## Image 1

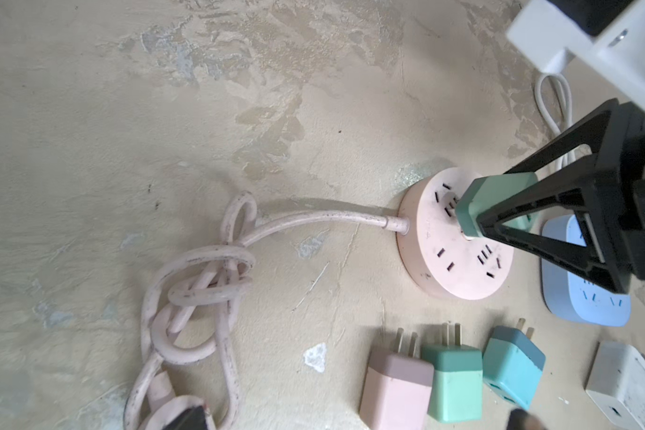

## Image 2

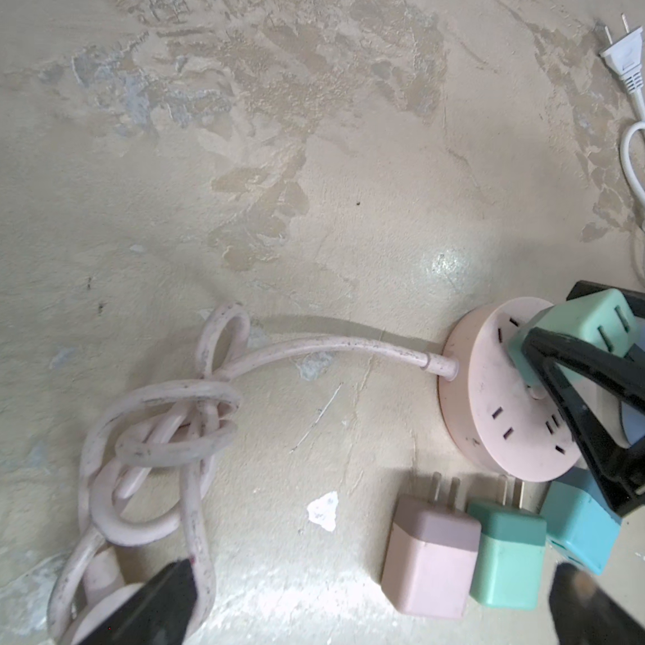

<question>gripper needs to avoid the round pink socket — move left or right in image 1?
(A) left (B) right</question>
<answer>(A)</answer>
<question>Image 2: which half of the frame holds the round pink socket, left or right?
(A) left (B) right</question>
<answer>(B)</answer>
